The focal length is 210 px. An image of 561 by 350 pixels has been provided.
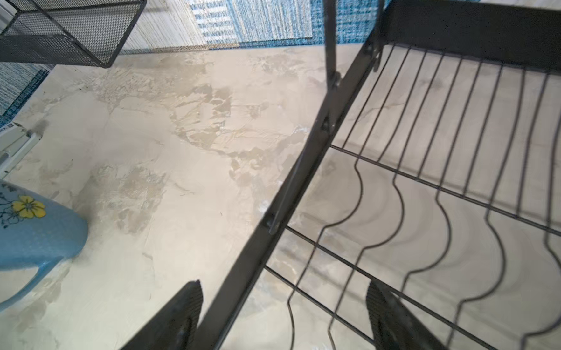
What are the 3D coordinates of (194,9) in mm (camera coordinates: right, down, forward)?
(-142, -255, 355)

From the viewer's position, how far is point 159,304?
0.224 metres

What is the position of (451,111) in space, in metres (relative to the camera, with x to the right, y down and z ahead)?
(0.178, -0.062, 0.220)

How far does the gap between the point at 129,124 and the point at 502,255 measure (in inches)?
18.81

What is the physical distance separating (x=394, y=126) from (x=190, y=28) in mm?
380

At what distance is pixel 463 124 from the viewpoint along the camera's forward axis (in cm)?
21.1

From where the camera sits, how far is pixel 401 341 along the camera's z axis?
0.069 meters

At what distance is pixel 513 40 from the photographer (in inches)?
8.17

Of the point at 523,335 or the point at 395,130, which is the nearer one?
the point at 523,335

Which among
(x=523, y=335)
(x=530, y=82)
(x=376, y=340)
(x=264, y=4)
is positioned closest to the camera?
(x=376, y=340)

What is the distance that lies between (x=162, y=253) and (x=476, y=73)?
1.298 ft

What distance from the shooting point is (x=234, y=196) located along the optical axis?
0.824ft

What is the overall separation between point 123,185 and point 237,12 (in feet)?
0.979

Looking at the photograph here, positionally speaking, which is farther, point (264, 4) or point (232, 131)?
point (264, 4)

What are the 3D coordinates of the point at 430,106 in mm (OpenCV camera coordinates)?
(161, -69, 227)

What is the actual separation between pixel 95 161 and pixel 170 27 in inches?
9.99

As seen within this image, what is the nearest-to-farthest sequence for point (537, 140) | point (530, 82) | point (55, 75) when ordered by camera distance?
point (537, 140) → point (530, 82) → point (55, 75)

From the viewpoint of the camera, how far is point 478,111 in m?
0.213

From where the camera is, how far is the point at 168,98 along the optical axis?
1.165 ft

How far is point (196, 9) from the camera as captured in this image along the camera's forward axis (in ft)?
1.162

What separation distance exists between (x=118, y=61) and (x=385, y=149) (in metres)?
0.528

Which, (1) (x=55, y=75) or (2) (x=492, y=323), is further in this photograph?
(1) (x=55, y=75)

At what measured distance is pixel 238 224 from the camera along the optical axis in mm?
236
